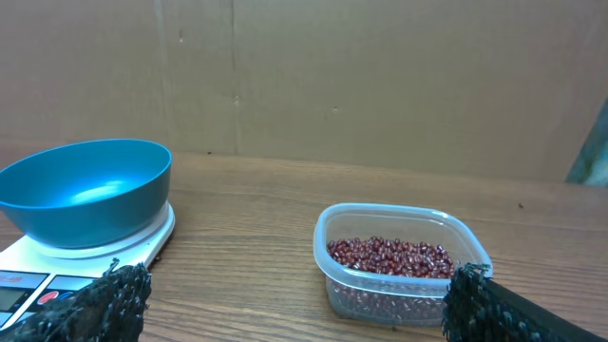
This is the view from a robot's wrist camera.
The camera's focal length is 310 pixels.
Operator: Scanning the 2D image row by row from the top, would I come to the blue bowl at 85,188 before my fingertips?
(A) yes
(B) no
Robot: A
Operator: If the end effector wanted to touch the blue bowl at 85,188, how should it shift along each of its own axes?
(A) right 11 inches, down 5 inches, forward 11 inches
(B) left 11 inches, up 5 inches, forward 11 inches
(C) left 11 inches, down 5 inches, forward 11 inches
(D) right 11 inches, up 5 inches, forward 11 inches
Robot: C
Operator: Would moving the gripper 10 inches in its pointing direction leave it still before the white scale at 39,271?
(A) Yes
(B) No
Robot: B
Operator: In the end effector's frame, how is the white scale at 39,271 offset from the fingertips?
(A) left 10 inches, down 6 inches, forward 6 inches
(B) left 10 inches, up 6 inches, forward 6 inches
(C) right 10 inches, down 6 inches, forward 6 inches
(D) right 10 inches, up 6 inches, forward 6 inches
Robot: A
